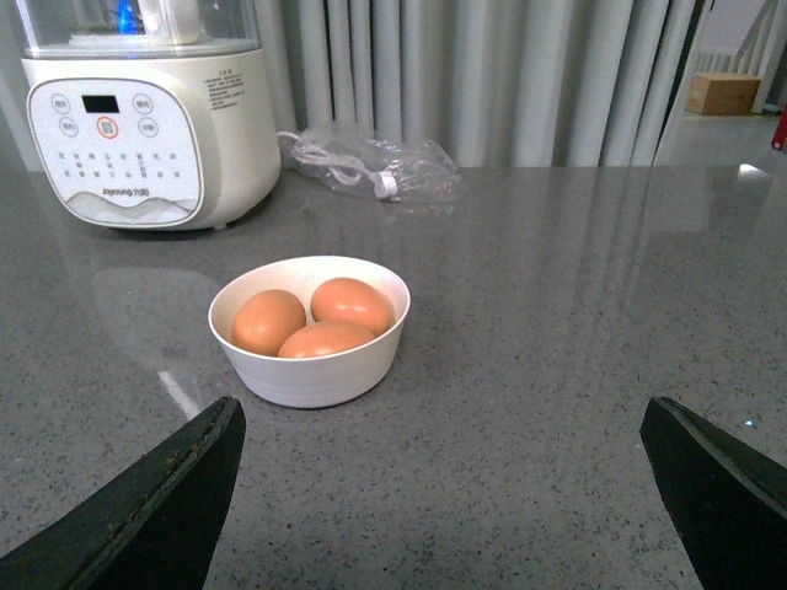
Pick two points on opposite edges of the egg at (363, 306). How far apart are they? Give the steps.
True span ≈ 5.4 cm
Opposite edges: (313, 294), (393, 314)
Span in the image = sqrt((393 - 313)^2 + (314 - 294)^2) = 82 px
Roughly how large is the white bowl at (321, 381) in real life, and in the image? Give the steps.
True span ≈ 10.5 cm
Opposite edges: (213, 331), (400, 331)
Span in the image = 400 - 213 = 187 px
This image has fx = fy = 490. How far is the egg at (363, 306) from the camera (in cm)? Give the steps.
Distance from the camera = focal length * true span / span in the image = 490 * 5.4 / 82 = 32.3 cm
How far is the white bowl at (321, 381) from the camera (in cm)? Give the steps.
Distance from the camera = focal length * true span / span in the image = 490 * 10.5 / 187 = 27.5 cm
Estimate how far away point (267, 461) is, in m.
0.247
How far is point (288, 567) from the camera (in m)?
0.200
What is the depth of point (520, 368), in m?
0.308
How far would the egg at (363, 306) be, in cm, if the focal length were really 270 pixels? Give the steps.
Distance from the camera = focal length * true span / span in the image = 270 * 5.4 / 82 = 17.8 cm
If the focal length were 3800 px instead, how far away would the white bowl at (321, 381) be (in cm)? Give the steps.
Distance from the camera = focal length * true span / span in the image = 3800 * 10.5 / 187 = 213.4 cm
